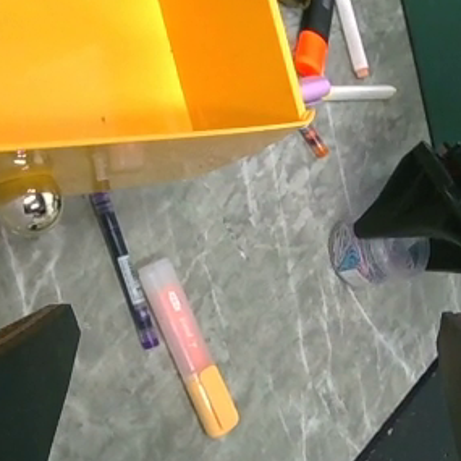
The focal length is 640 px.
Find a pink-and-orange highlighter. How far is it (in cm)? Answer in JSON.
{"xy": [170, 304], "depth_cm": 39.0}
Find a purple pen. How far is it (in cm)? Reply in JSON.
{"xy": [151, 332], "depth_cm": 38.6}
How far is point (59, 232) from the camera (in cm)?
36.5
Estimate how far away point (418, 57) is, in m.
0.630
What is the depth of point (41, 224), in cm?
21.7
